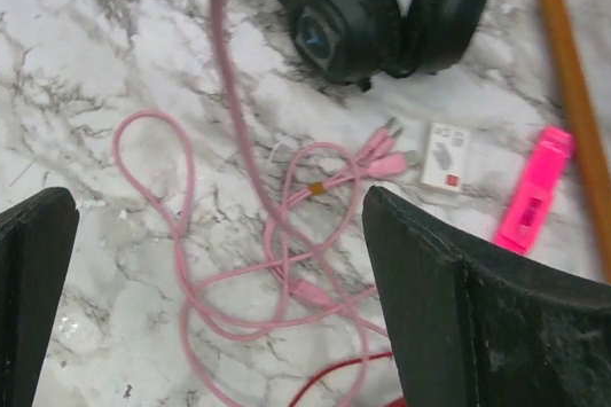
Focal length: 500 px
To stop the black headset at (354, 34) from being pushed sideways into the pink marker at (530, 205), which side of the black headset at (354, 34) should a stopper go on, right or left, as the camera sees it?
Right.
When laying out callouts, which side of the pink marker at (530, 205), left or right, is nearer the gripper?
Left.
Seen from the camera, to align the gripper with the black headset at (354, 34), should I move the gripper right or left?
Right.
